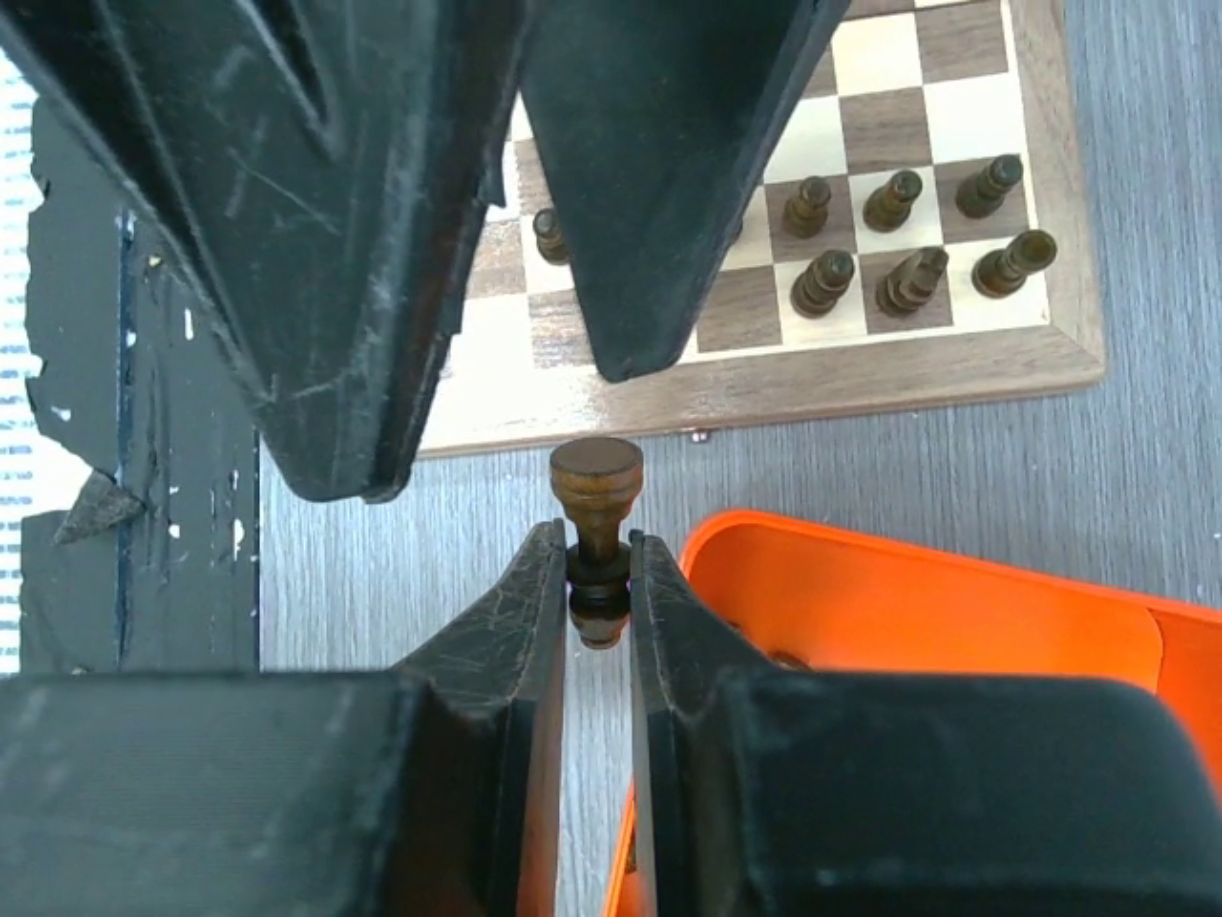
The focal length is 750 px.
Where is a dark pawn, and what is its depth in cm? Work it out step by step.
Location: (982, 191)
Endpoints: (963, 213), (1018, 157)
Size in pixels = sqrt((1018 - 963)^2 + (213 - 157)^2) = 78 px
True size ≈ 2.6 cm
Depth = focal length * true size / size in pixels = 750 * 2.6 / 78 = 25.0 cm
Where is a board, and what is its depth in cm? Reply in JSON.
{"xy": [930, 86], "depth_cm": 27.0}
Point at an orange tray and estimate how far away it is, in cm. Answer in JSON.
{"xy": [821, 597], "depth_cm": 28.7}
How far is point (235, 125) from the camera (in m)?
0.065
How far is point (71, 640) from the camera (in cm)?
31.3
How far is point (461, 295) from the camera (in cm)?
6.7
